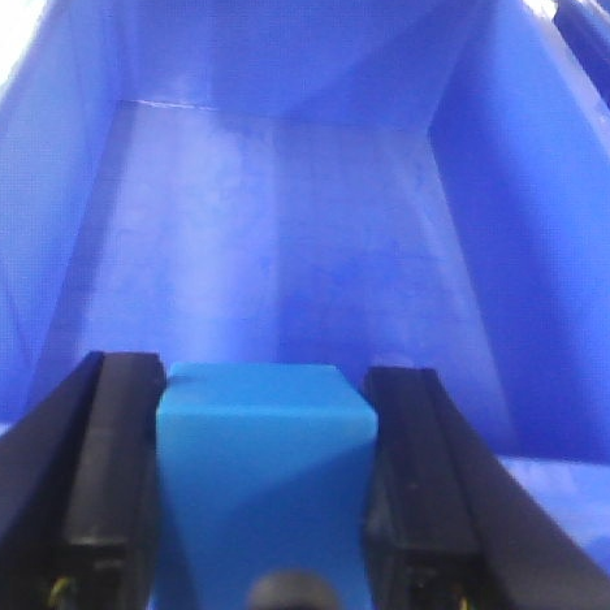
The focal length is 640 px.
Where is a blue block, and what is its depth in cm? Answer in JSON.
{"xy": [265, 446], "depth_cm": 9.7}
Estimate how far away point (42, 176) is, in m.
0.40
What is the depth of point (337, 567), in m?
0.10
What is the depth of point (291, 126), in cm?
61.7
